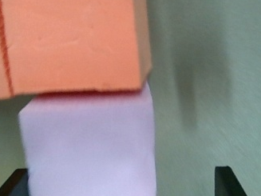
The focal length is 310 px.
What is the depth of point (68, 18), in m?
0.131
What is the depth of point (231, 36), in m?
0.184
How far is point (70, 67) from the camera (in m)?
0.134
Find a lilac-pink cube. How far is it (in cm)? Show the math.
Pixel: (88, 173)
Edges: (29, 172), (154, 156)
Apparent span = √((154 − 29)² + (172 − 156)²) = 126 px
True span ≈ 5.7 cm
Distance = focal length × true span / apparent span = 310 × 5.7 / 126 = 14.0 cm
